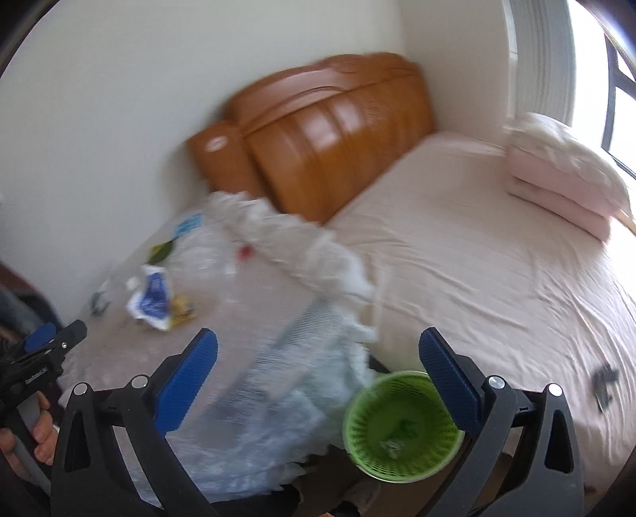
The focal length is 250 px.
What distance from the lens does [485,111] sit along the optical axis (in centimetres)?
105.5

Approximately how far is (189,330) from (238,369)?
0.127m

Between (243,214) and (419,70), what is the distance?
1.523m

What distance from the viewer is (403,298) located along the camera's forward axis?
0.654 metres

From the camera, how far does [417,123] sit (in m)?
1.171

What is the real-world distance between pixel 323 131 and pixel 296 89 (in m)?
0.187

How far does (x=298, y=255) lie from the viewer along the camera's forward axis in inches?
15.62

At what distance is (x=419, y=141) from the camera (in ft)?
4.118

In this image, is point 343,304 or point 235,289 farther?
point 235,289

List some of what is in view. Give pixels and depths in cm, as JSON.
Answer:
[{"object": "green basket", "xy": [402, 427], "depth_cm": 56.7}, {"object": "headboard", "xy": [318, 136], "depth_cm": 77.8}, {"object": "bed", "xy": [497, 278], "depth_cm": 61.1}]

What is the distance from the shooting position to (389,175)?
1068mm

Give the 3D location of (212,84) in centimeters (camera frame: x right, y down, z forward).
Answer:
(-33.1, -55.8, 56.7)

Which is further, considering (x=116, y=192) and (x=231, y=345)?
(x=116, y=192)

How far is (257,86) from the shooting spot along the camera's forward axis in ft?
2.022

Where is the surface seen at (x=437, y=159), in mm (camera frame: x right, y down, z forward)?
(631, -541, 1103)

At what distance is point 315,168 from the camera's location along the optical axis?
80.2 cm

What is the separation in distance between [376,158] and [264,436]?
1.090 m
